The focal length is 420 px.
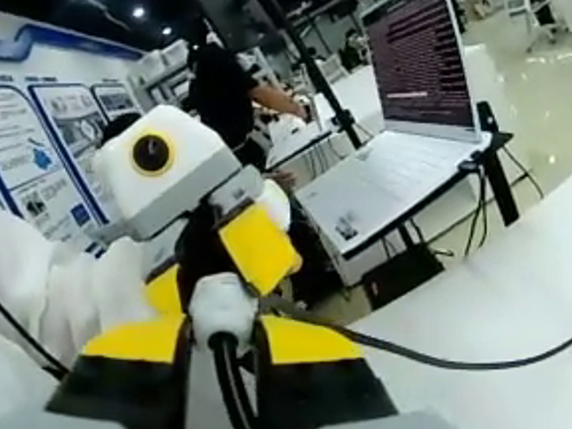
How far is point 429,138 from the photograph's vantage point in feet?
2.191

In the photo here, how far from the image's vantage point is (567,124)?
86.65 inches

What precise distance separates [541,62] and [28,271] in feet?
14.019

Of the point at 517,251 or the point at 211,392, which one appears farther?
the point at 517,251

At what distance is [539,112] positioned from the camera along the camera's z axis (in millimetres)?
2581

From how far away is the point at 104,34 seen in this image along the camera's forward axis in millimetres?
3865

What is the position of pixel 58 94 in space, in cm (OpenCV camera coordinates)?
(-168.9, -85.3, 269.7)

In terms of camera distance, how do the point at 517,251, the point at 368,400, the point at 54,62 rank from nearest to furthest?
the point at 368,400 → the point at 517,251 → the point at 54,62

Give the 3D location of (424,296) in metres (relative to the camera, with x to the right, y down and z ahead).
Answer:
(0.198, 0.123, 0.575)

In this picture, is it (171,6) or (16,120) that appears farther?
(171,6)

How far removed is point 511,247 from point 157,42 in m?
5.086

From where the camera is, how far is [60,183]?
2299 mm

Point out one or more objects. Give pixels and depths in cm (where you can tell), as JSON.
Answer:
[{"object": "gland", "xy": [225, 304], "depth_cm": 12.9}, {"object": "cable", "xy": [525, 362]}]

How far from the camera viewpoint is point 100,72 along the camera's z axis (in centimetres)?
359.5

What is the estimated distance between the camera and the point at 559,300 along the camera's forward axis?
40.5 centimetres

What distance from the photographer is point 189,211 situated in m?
0.251

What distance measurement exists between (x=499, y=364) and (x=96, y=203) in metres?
2.648

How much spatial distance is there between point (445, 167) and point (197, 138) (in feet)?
1.344
